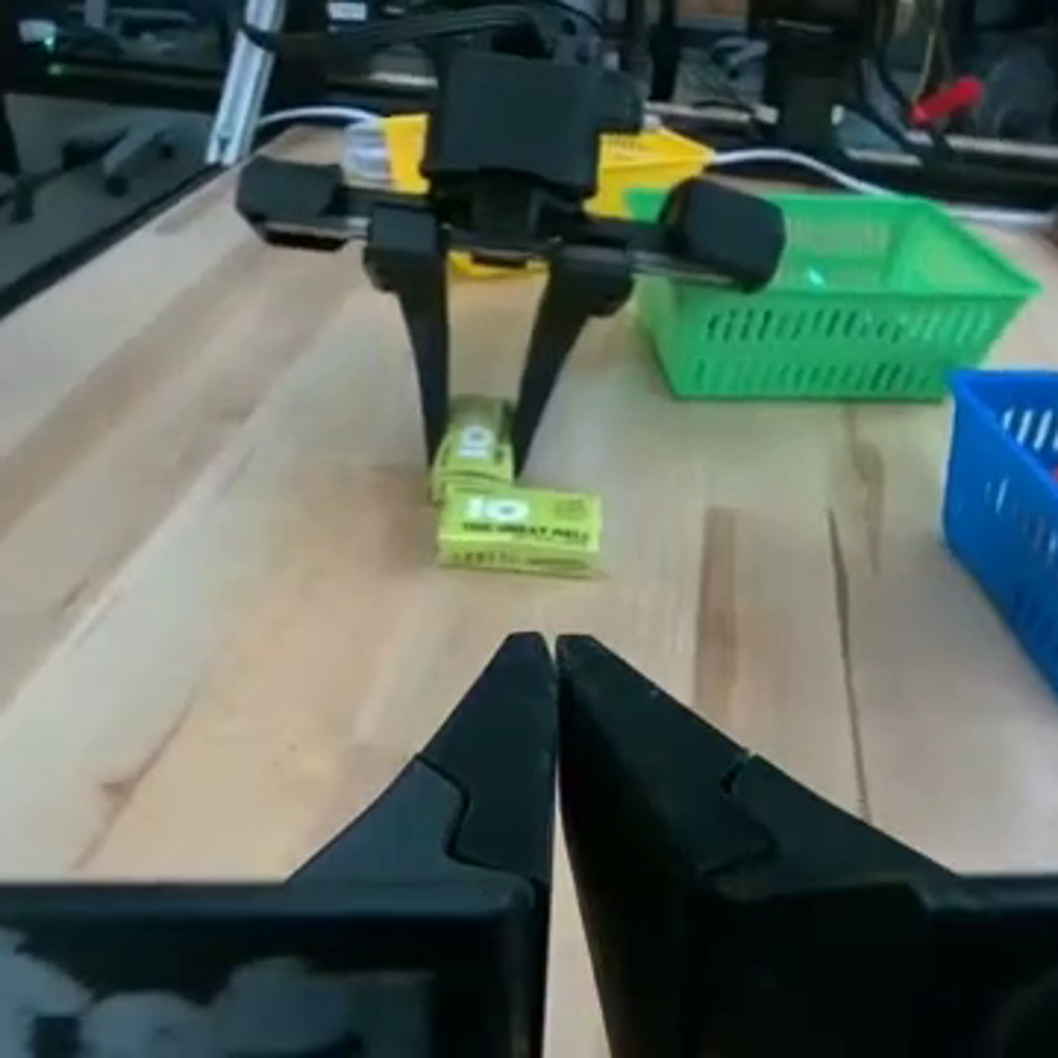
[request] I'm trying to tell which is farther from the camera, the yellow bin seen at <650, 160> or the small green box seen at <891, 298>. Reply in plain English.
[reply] Depth comparison of the yellow bin seen at <650, 160> and the small green box seen at <891, 298>: the farther is the yellow bin.
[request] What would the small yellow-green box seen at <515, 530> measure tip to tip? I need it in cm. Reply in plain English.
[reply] Measured end to end, the small yellow-green box seen at <515, 530> is approximately 5.2 cm.
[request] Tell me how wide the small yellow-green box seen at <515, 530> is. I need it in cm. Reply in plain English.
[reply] The physical width of the small yellow-green box seen at <515, 530> comes out to 2.8 cm.
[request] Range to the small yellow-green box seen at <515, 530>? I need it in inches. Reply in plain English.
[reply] The distance from the camera to the small yellow-green box seen at <515, 530> is 12.1 in.
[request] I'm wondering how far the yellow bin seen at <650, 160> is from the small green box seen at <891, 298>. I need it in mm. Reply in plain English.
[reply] The real-world distance between the small green box seen at <891, 298> and the yellow bin seen at <650, 160> is approximately 178 mm.
